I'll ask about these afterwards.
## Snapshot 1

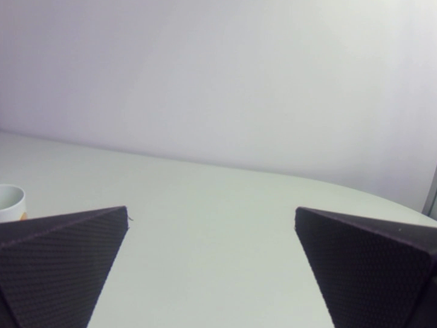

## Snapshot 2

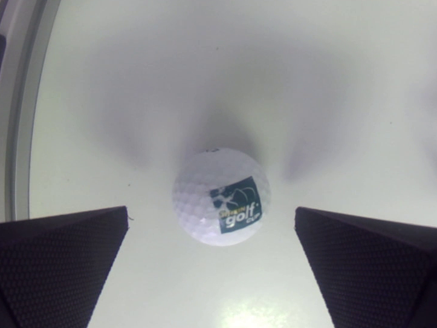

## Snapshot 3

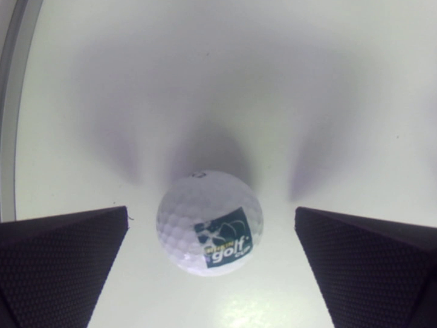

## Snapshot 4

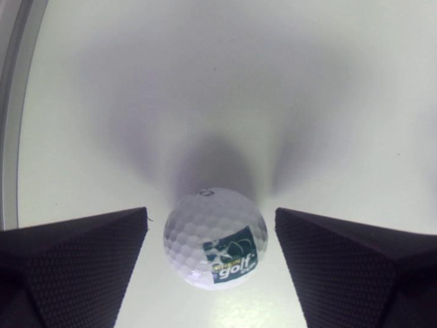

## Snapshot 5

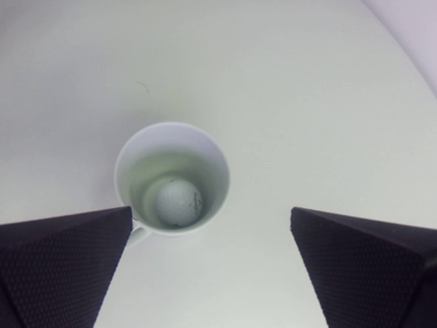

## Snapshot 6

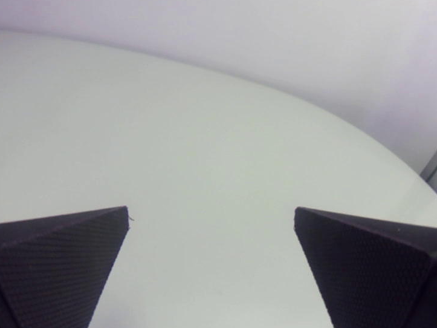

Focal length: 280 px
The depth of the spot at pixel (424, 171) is 528 millimeters.
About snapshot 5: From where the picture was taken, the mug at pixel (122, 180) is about 192 millimeters away.
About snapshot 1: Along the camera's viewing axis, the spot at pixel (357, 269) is 68 millimeters out.
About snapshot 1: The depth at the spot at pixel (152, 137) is 772 millimeters.
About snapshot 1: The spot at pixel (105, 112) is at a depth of 759 millimeters.
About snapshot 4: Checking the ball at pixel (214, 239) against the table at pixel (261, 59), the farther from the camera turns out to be the table.
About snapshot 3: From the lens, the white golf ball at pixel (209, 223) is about 91 millimeters away.
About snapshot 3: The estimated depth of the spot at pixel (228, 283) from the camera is 135 millimeters.
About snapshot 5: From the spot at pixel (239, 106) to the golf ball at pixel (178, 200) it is 143 millimeters.
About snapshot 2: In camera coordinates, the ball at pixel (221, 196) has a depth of 102 millimeters.
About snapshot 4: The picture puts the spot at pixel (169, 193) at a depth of 137 millimeters.
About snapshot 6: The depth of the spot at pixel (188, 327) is 199 millimeters.
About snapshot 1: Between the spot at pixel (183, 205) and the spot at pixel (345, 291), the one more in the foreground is the spot at pixel (345, 291).
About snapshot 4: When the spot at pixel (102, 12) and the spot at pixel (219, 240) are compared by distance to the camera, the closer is the spot at pixel (219, 240).
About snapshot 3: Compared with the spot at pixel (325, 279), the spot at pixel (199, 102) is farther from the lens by 44 millimeters.
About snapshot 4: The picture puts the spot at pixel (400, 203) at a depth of 128 millimeters.
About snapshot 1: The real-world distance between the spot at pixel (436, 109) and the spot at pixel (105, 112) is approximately 1051 millimeters.
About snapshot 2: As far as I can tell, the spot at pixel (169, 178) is 147 millimeters from the camera.
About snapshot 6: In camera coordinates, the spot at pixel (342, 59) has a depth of 559 millimeters.
